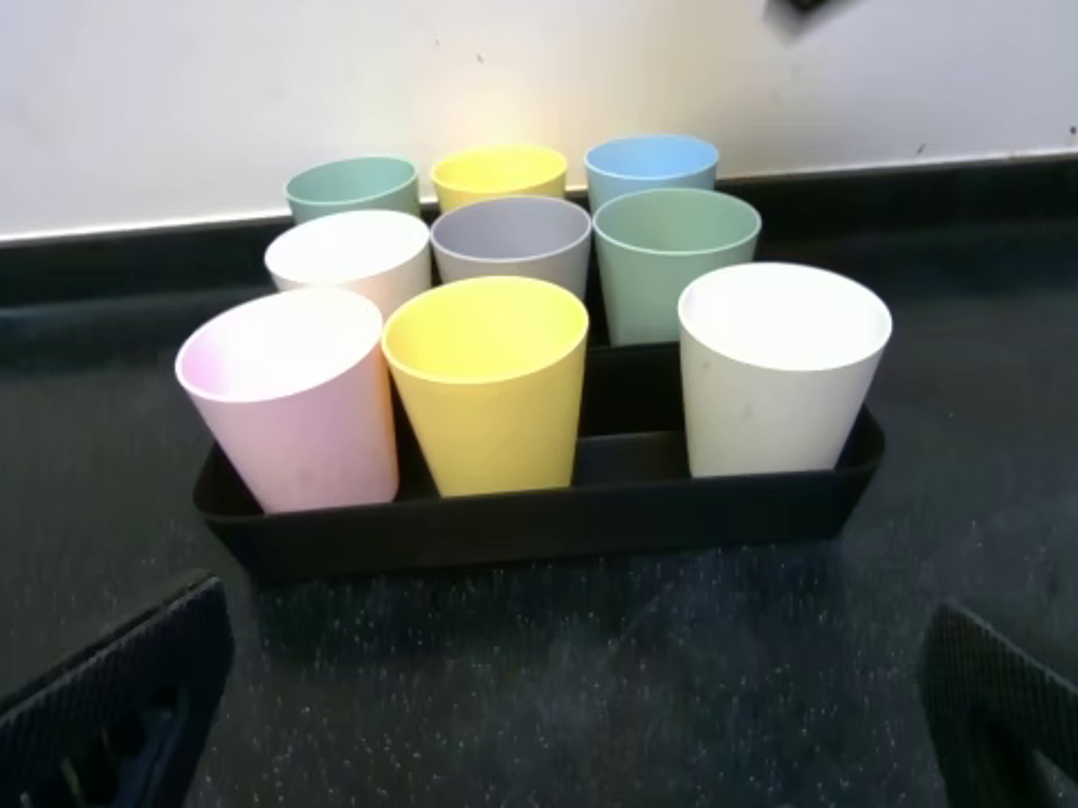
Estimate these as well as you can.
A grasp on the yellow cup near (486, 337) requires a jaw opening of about 0.06 m.
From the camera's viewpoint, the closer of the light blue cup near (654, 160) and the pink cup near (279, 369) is the pink cup.
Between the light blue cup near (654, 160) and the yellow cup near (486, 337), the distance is 0.20 m.
